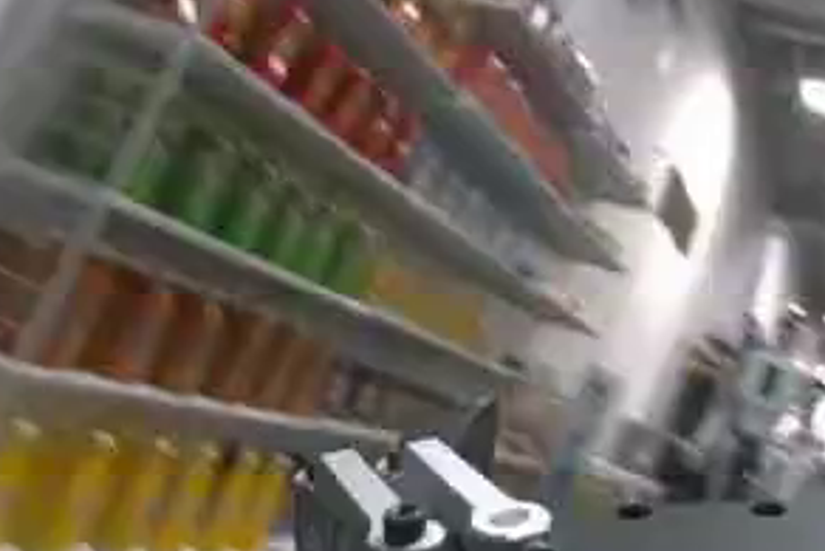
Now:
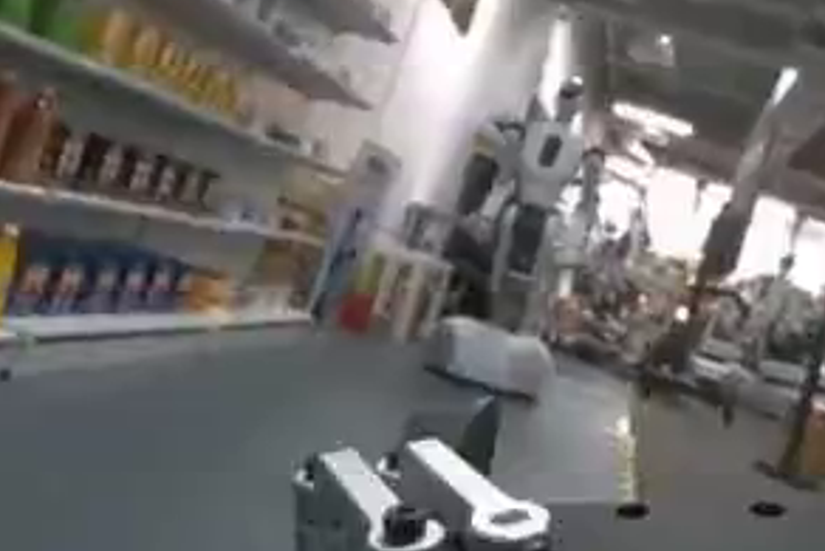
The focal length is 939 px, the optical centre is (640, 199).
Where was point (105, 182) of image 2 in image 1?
[366, 412]
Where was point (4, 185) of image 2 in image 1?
[287, 417]
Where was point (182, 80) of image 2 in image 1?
[434, 317]
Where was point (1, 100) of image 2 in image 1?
[288, 341]
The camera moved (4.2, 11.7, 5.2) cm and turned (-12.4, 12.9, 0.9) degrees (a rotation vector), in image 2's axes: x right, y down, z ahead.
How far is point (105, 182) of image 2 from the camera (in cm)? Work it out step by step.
Match in image 1: (366, 412)
Lens distortion: small
Without the rotation = (366, 412) rotated by (12.4, -12.9, -0.9) degrees = (129, 221)
Disparity in y = 221 - 182 = 39 px
Pixels from centre = 221 - 199 = 22 px
Depth = (focal length · move down - pixels from centre · move ahead) / disparity = (939 · 11.7 - 22 · 5.2) / 39 = (10986.3 - 114.4) / 39 = 10871.9 / 39 = 278.8 cm
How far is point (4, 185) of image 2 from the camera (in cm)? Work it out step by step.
Match in image 1: (287, 417)
Lens distortion: too large to triangulate
Estimated depth ≈ 213.5 cm
